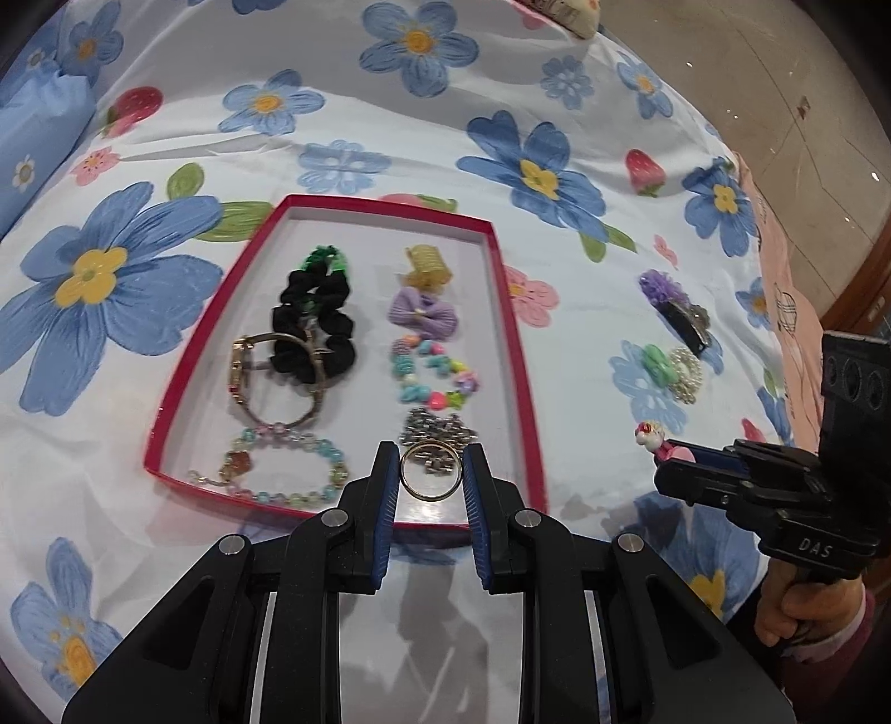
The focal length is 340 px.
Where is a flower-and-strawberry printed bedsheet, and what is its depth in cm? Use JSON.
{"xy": [462, 106], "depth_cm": 41.1}
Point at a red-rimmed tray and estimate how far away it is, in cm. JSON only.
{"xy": [196, 423], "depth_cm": 16.7}
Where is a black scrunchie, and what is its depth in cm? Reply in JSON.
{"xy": [323, 302], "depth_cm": 21.1}
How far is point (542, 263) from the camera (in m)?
0.350
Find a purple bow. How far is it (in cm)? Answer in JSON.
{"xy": [416, 310], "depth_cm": 24.6}
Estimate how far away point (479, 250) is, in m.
0.335
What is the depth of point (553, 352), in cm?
27.6
